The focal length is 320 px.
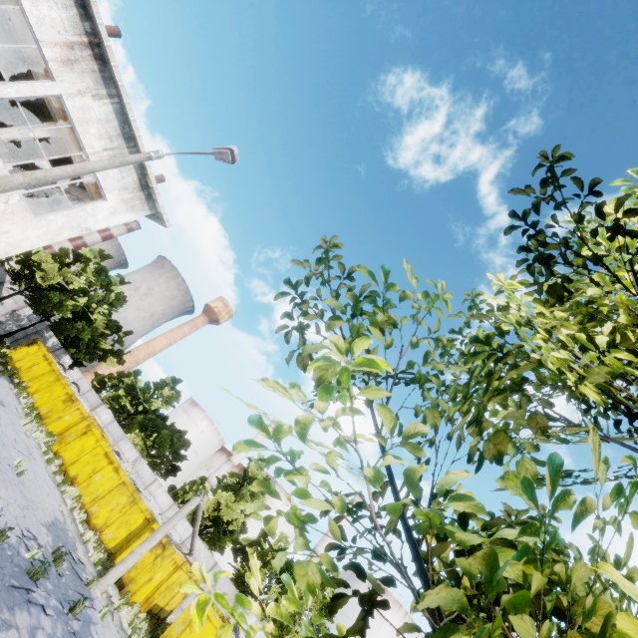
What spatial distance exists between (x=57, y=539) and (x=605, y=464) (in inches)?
691

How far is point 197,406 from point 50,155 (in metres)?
54.7

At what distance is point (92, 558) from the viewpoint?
1438cm

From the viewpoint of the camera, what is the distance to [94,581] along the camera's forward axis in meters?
12.2

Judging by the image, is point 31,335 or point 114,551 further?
point 31,335

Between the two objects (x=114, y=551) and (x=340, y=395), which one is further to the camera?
(x=114, y=551)

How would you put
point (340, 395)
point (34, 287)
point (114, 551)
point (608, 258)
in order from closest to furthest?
point (340, 395)
point (608, 258)
point (114, 551)
point (34, 287)

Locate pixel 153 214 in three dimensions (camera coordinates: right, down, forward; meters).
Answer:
(-8.29, -5.20, 15.93)

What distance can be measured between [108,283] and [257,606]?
124 ft

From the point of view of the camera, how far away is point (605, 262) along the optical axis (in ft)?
10.1

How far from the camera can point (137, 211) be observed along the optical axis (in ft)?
47.9

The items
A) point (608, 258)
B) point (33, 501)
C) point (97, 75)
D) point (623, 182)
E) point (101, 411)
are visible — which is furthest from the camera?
point (101, 411)

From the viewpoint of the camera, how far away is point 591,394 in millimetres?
3137

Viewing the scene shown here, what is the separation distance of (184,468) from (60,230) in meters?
63.1

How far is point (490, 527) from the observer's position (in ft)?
7.84

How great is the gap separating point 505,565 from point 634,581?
103 cm

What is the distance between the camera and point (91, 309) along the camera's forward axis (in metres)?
31.1

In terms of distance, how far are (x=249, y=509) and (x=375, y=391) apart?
123cm

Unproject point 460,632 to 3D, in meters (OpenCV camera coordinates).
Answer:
(0.46, 1.03, 1.04)

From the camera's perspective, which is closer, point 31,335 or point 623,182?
point 623,182

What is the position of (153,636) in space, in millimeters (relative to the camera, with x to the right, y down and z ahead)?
(-7549, 14440, 14508)

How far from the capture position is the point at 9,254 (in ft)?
39.1

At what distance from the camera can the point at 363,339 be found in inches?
55.6
